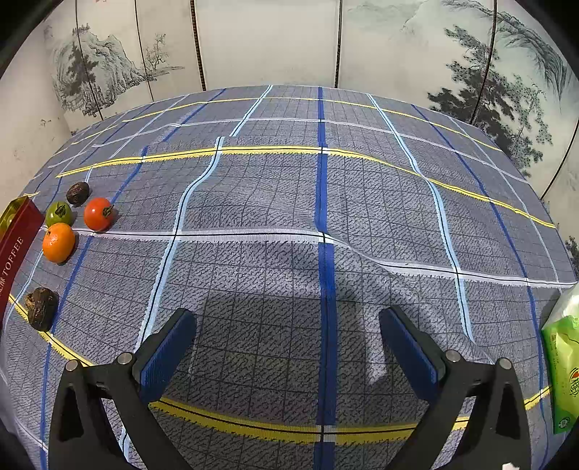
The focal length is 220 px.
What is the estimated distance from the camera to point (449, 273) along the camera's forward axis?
125 millimetres

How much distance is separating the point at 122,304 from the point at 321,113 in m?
0.324

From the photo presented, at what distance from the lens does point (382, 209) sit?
16.1 cm

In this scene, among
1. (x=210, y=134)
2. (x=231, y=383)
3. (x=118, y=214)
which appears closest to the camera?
(x=231, y=383)

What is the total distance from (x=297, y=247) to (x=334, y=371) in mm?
72

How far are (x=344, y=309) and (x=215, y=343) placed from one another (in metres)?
0.070

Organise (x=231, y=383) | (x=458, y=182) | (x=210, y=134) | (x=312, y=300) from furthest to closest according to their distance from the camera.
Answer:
(x=210, y=134) → (x=458, y=182) → (x=312, y=300) → (x=231, y=383)

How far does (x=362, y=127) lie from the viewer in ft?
0.831

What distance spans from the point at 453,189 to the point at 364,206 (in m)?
0.120

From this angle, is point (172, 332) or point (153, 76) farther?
point (153, 76)

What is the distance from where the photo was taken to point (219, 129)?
0.251 meters

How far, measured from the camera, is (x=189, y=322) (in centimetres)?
9.4

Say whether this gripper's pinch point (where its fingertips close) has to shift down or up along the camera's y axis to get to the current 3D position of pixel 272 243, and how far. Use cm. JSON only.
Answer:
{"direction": "up", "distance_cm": 3.7}

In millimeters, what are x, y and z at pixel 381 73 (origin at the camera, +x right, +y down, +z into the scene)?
(306, -562, 515)

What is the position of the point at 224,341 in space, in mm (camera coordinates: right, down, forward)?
(-33, 50, 105)

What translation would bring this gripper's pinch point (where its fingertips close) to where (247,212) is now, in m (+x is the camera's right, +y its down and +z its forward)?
(-0.029, -0.059, 0.020)

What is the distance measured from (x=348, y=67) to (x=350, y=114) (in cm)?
48.6

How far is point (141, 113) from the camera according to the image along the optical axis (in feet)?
1.221

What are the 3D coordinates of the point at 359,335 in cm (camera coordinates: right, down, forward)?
(3.7, 4.6, 10.3)

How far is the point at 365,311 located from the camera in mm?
111

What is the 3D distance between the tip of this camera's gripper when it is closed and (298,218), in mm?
57

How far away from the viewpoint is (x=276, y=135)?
233 millimetres

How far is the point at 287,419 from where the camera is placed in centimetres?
8.0

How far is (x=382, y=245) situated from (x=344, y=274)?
43 mm

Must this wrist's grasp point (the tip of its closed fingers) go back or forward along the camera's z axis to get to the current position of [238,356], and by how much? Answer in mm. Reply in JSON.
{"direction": "back", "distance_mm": 29}

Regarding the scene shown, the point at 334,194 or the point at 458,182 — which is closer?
the point at 334,194

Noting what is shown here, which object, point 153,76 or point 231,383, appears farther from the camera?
point 153,76
